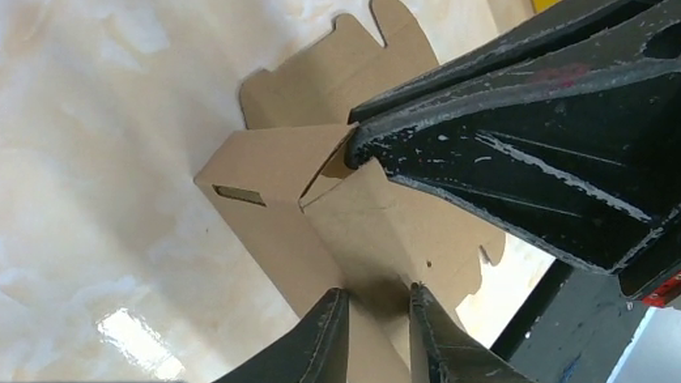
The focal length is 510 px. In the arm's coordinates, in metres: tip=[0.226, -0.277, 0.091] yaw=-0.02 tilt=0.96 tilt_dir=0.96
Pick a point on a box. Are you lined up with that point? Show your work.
Box: at (322, 225)
Spot straight below the gripper: (377, 299)
Offset right in the picture ≈ -0.020 m
Offset up in the picture ≈ 0.024 m
Picture right, in the arm's axes = (cos(yaw), sin(yaw)) = (cos(-0.02), sin(-0.02)) = (1.000, -0.020)
Picture up, in the arm's axes = (-sin(yaw), cos(yaw)) = (0.020, 1.000)
Move = offset right × picture right + offset up × picture up = -0.020 × (1.000, -0.020) + 0.024 × (0.020, 1.000) = (-0.020, 0.024) m
Target = tip + move = (0.226, -0.277) + (-0.020, 0.024) = (0.206, -0.253) m
Distance to move = √((-0.020)² + 0.024²) = 0.031 m
Lined up (within 0.02 m)? 0.031 ≥ 0.02, so no
